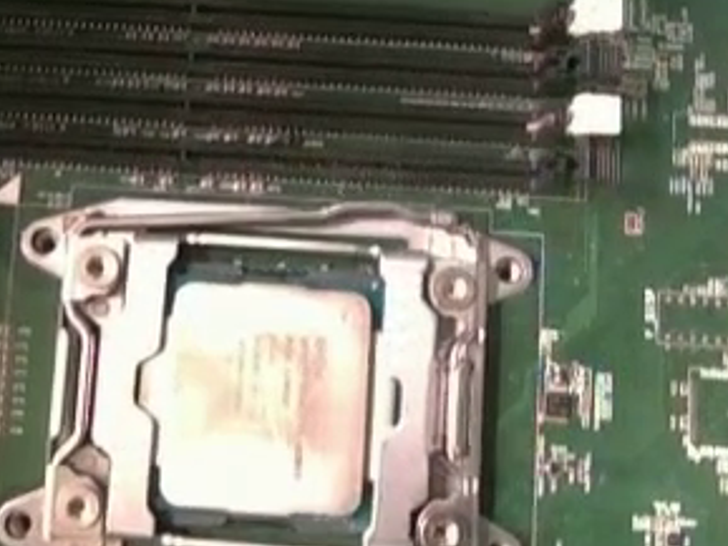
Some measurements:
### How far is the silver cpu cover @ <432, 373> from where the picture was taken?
~19.6 cm

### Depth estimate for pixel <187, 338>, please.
~19.1 cm

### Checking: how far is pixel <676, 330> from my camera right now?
~20.7 cm

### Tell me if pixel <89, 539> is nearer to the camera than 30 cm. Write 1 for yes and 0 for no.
1

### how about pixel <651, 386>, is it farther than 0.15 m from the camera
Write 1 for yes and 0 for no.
1

